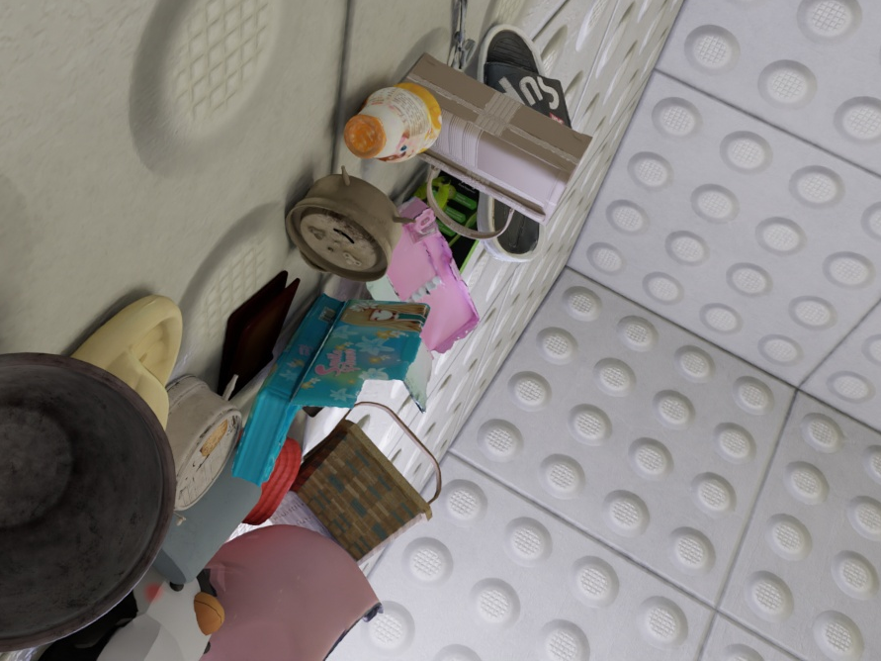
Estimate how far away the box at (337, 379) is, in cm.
83.5
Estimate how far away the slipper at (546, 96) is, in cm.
100.4
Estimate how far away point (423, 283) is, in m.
1.00
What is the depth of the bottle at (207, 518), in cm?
82.2
